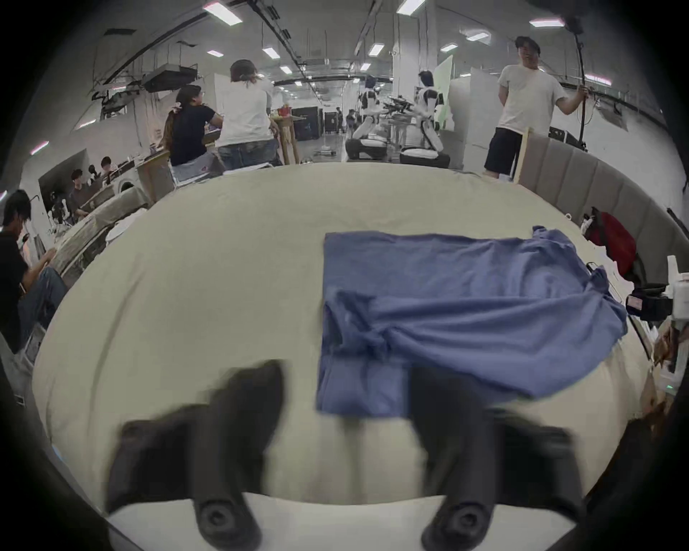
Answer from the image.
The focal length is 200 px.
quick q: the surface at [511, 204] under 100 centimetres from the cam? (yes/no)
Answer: Yes
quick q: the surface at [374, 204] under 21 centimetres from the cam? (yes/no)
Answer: No
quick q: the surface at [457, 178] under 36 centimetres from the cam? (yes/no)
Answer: No
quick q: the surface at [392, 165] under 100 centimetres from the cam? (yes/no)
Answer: Yes
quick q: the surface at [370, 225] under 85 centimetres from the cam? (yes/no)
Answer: Yes
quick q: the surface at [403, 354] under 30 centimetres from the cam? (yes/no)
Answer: Yes
